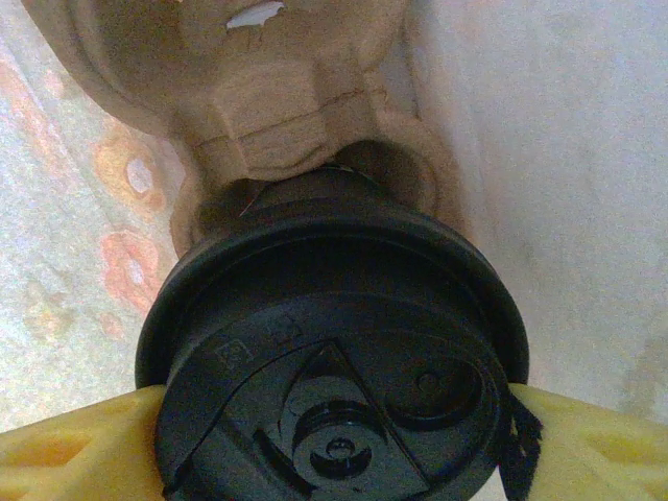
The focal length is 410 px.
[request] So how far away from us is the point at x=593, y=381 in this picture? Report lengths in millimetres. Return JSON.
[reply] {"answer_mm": 232}
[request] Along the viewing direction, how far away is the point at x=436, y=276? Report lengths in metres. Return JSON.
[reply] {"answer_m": 0.080}
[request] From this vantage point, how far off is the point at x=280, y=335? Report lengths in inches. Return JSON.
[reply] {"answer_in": 2.7}
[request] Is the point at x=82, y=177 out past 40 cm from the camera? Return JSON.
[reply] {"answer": false}
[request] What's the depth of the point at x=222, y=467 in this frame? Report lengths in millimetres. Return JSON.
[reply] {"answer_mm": 79}
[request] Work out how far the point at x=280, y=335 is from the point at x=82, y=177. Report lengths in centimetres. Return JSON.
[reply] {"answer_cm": 16.0}
